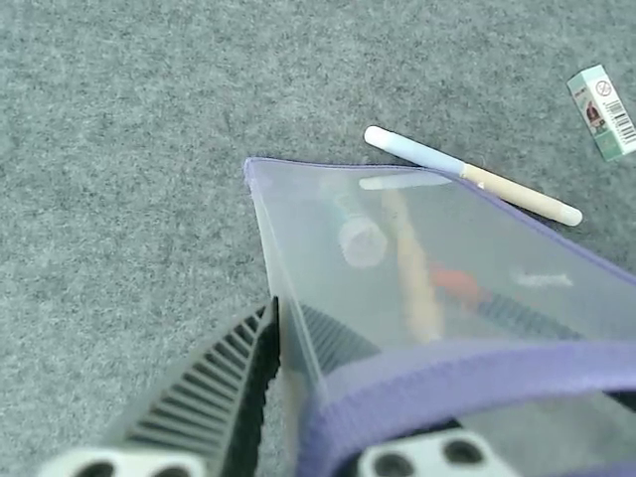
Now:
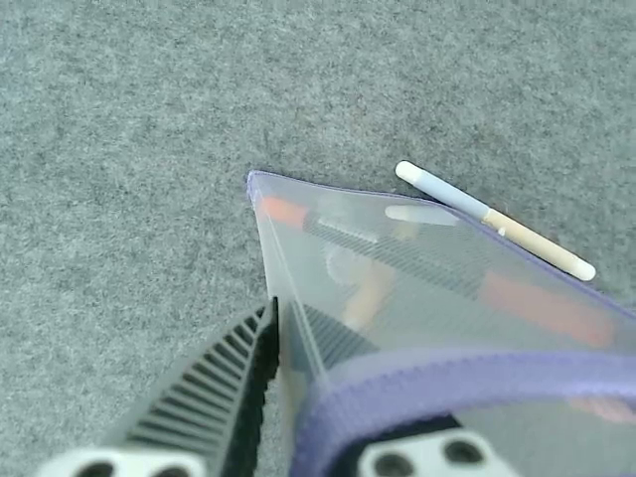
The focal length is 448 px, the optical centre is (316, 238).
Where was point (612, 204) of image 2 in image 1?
[594, 143]
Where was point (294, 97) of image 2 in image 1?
[251, 75]
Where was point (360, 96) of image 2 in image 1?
[319, 65]
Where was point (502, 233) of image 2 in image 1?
[481, 187]
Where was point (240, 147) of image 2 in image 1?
[202, 133]
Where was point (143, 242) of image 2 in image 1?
[115, 243]
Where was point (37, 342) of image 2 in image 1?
[21, 355]
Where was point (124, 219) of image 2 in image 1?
[93, 221]
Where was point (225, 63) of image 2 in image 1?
[175, 48]
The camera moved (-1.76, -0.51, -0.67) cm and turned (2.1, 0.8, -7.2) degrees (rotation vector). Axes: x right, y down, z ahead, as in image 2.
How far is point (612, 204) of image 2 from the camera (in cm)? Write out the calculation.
In image 1: (594, 143)
Lens distortion: small
With the camera's turn undone = (594, 143) rotated by (-2.1, -0.8, 7.2) degrees = (592, 195)
Shift in x = 592 − 612 = -20 px
Pixels from centre = 592 − 316 = 276 px
Depth = (focal length × move right − pixels from centre × move ahead) / shift = (448 × (-1.76) − 276 × (-0.67)) / (-20) = (-788.48 − (-184.92)) / (-20) = -603.56 / (-20) = 30.2 cm
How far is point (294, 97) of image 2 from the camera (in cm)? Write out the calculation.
In image 1: (251, 75)
Lens distortion: small
With the camera's turn undone = (251, 75) rotated by (-2.1, -0.8, 7.2) degrees = (265, 86)
Shift in x = 265 − 294 = -29 px
Pixels from centre = 265 − 316 = -51 px
Depth = (focal length × move right − pixels from centre × move ahead) / shift = (448 × (-1.76) − (-51) × (-0.67)) / (-29) = (-788.48 − 34.17) / (-29) = -822.65 / (-29) = 28.4 cm
